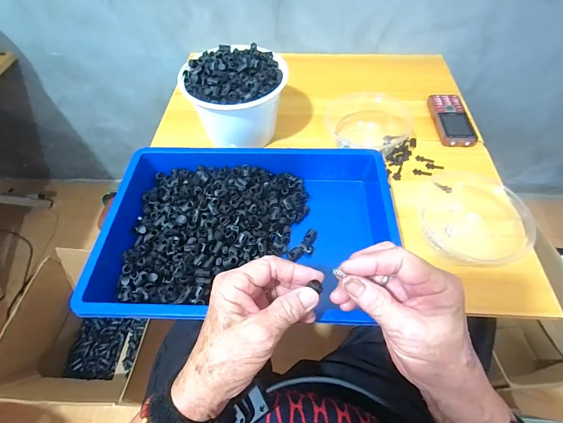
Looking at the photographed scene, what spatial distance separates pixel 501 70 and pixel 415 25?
0.262m

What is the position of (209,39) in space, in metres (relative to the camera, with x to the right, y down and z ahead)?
(-0.165, -0.396, 0.676)

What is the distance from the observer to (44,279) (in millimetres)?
674

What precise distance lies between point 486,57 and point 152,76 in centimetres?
84.1

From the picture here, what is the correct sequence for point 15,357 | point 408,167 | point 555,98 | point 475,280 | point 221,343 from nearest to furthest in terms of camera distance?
point 221,343 → point 475,280 → point 408,167 → point 15,357 → point 555,98

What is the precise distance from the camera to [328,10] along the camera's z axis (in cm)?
62.8

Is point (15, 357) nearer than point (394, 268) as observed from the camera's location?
No

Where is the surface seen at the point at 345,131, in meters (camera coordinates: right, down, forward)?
(0.115, -0.143, 0.525)

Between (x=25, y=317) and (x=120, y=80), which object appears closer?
(x=25, y=317)

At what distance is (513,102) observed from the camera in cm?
80.2

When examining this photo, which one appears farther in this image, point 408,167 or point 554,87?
point 554,87

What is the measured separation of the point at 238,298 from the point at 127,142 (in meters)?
0.902

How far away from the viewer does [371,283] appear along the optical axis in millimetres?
245

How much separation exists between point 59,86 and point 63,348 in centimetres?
70.0

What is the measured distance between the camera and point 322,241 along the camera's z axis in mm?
420

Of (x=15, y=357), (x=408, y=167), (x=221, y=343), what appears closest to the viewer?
(x=221, y=343)

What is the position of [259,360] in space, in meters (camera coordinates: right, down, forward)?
(-0.017, 0.112, 0.221)

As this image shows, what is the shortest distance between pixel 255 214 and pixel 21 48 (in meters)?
0.803

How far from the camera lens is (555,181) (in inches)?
40.78

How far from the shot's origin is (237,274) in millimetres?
247

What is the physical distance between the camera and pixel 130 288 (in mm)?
363

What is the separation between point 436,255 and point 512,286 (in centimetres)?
9.1

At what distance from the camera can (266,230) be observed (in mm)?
407
